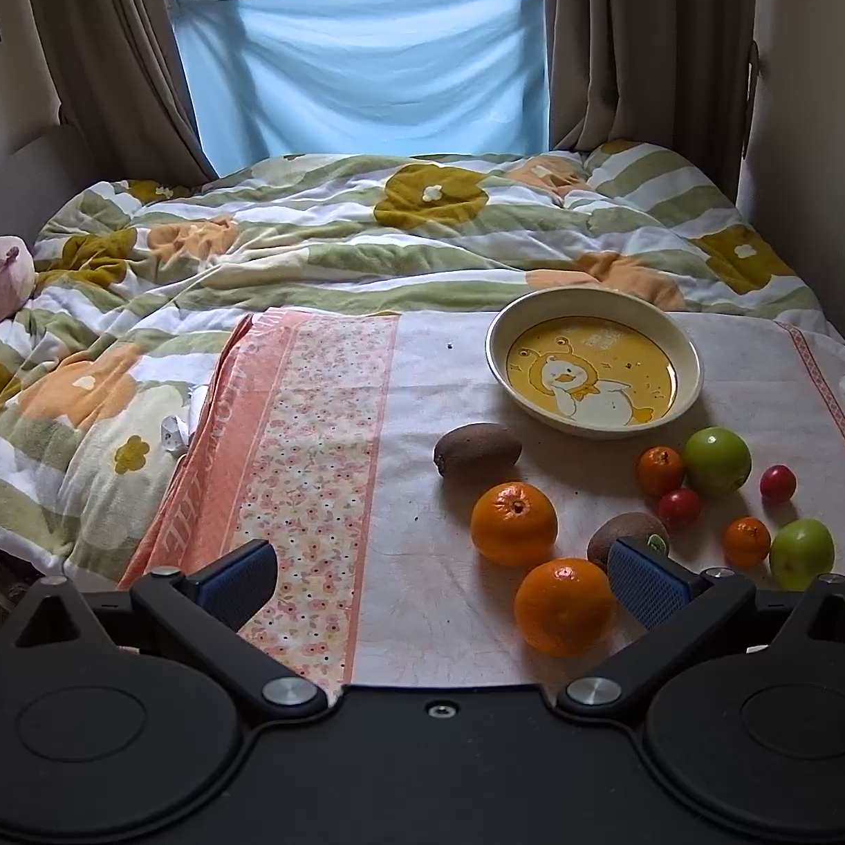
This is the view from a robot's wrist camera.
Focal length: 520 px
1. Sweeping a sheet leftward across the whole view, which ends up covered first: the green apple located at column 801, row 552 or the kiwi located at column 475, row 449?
The green apple
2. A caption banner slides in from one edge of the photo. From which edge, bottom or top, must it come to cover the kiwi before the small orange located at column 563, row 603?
Top
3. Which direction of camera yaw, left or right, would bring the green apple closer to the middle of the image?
Right
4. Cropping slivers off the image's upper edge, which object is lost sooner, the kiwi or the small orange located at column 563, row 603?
The kiwi
